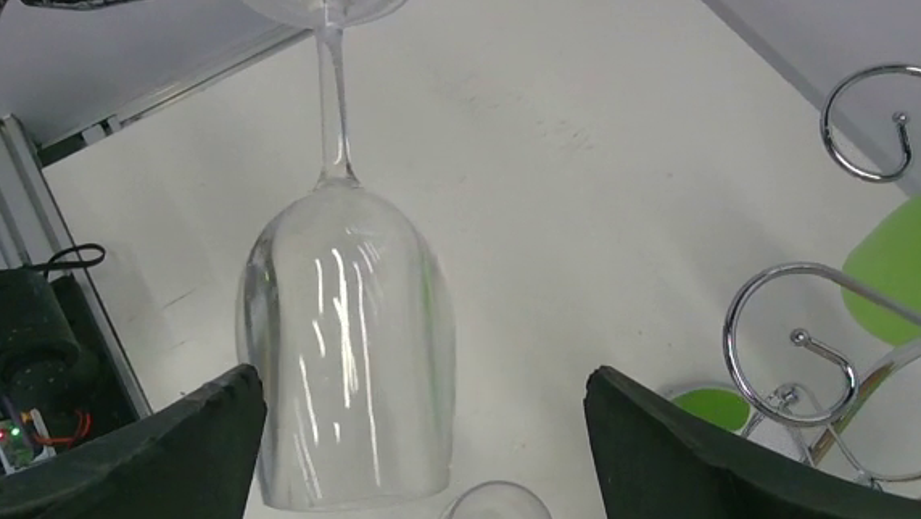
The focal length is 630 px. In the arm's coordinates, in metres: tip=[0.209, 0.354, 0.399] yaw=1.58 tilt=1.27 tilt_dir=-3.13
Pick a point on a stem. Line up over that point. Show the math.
Stem: at (337, 170)
Spot straight below the gripper: (438, 506)
Gap right in the picture ≈ -0.029 m
Gap up in the picture ≈ 0.077 m
Picture right, in the arm's axes = (cos(yaw), sin(yaw)) = (cos(1.58), sin(1.58)) = (-0.009, 1.000)
Picture up, in the arm's axes = (-sin(yaw), cos(yaw)) = (-1.000, -0.009)
Move = gap right × picture right + gap up × picture up = -0.029 × (-0.009, 1.000) + 0.077 × (-1.000, -0.009) = (-0.077, -0.030) m
New position = tip + move = (0.209, 0.354) + (-0.077, -0.030) = (0.132, 0.324) m
Length of the move = √((-0.077)² + (-0.030)²) = 0.083 m
Lined up to begin with (within 0.02 m)? 0.083 ≥ 0.02, so no
